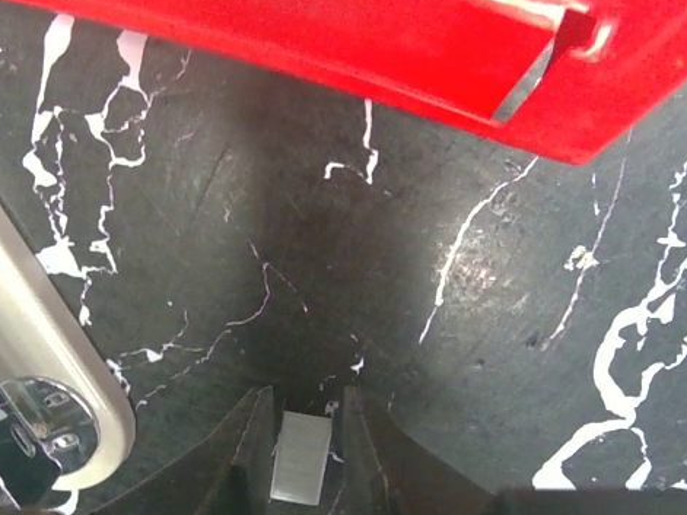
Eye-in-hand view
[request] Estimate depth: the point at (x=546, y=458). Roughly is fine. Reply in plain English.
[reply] 156 mm or so.
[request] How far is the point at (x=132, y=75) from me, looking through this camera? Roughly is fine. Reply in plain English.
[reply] That's 126 mm.
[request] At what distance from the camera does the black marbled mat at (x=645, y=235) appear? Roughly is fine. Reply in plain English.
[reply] Estimated at 136 mm.
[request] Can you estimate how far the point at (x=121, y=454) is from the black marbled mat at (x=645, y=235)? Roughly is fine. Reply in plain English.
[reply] 131 mm
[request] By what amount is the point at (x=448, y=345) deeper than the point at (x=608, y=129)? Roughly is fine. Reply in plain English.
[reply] 57 mm behind.
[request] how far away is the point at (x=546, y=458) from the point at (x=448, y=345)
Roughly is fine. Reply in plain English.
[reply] Around 41 mm, point to point.
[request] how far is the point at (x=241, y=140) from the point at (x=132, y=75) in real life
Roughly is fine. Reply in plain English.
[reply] roughly 25 mm
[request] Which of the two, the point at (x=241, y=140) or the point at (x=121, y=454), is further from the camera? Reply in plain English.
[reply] Farther: the point at (x=121, y=454)
